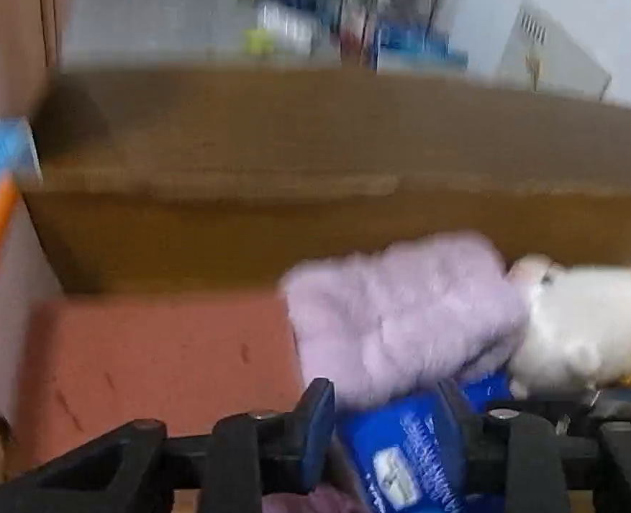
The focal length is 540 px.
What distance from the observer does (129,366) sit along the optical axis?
0.174 meters

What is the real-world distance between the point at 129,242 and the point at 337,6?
210.7cm

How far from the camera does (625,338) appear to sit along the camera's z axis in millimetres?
199

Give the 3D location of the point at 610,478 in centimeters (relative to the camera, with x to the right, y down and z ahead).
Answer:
(4.9, 3.8, 7.6)

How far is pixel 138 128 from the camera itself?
1.048 feet

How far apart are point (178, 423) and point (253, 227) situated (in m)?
0.080

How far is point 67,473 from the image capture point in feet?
0.249

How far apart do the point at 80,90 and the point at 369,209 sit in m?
0.249

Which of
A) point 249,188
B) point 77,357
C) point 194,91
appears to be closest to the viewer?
point 77,357

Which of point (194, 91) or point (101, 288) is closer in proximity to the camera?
point (101, 288)

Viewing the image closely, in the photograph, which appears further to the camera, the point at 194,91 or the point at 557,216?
the point at 194,91

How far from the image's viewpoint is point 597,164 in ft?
1.233

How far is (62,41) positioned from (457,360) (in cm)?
30.1

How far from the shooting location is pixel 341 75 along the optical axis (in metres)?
0.398

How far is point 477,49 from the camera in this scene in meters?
1.490

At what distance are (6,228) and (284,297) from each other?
0.349ft

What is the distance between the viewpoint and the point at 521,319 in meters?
0.201

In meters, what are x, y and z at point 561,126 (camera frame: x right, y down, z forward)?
(0.203, -0.110, 0.407)

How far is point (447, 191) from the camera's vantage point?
211mm

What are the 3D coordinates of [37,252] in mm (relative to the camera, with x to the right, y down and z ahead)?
(-107, -1, 187)

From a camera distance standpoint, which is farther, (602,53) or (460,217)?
(602,53)

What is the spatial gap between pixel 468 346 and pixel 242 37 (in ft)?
7.097

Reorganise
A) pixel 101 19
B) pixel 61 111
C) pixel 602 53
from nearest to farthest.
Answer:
pixel 61 111
pixel 602 53
pixel 101 19
